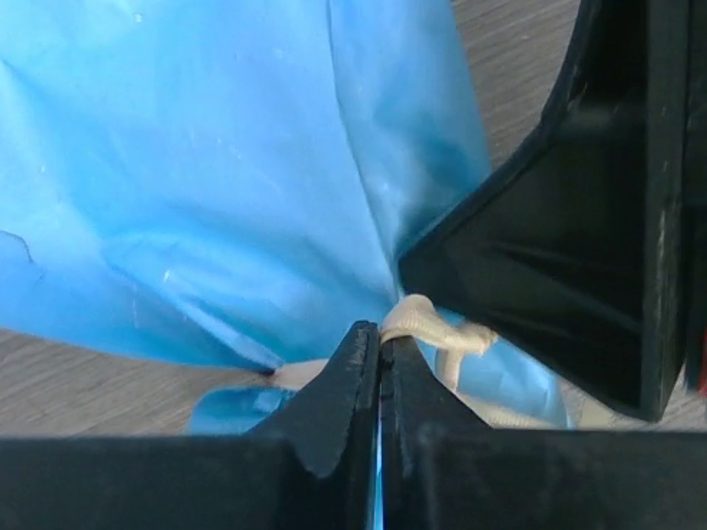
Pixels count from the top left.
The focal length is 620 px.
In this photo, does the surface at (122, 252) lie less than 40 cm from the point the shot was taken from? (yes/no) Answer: Yes.
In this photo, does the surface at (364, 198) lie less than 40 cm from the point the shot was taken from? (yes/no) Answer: Yes.
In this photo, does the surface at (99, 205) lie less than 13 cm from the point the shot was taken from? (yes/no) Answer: No.
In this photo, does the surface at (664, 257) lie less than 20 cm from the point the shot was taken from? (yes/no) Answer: Yes.
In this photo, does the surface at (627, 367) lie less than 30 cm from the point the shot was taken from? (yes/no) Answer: Yes.
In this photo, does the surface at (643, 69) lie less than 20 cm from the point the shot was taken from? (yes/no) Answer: Yes.
